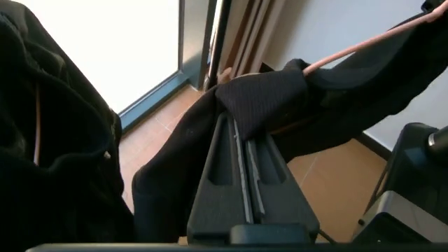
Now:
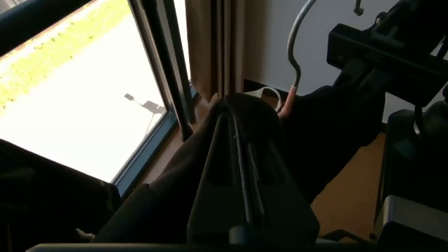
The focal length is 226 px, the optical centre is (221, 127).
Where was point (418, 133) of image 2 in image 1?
[432, 144]
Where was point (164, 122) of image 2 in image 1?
[171, 80]
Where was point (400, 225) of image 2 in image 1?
[392, 218]
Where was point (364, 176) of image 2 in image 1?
[345, 186]
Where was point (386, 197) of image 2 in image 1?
[385, 192]
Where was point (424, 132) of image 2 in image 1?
[438, 145]
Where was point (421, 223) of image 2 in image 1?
[411, 221]
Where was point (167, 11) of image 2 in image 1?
out of view
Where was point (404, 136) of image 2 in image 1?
[418, 144]
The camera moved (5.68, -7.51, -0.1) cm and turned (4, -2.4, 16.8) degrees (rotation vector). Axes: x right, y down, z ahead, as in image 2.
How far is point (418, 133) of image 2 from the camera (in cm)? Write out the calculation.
Same point in image 1: (432, 144)
Lens distortion: small
With the camera's turn undone = (432, 144) rotated by (-4, 2.4, -16.8) degrees = (448, 95)
Shift in y = 95 − 133 = -38 px
Pixels from centre = 95 − 127 = -32 px
Depth = (focal length × move down − pixels from centre × move ahead) / shift = (226 × (-7.51) − (-32) × (-0.1)) / (-38) = (-1697.26 − 3.2) / (-38) = -1700.46 / (-38) = 44.7 cm
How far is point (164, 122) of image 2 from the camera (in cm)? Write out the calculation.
Same point in image 1: (171, 80)
Lens distortion: small
With the camera's turn undone = (171, 80) rotated by (-4, 2.4, -16.8) degrees = (172, 111)
Shift in y = 111 − 122 = -11 px
Pixels from centre = 111 − 127 = -16 px
Depth = (focal length × move down − pixels from centre × move ahead) / shift = (226 × (-7.51) − (-16) × (-0.1)) / (-11) = (-1697.26 − 1.6) / (-11) = -1698.86 / (-11) = 154.4 cm
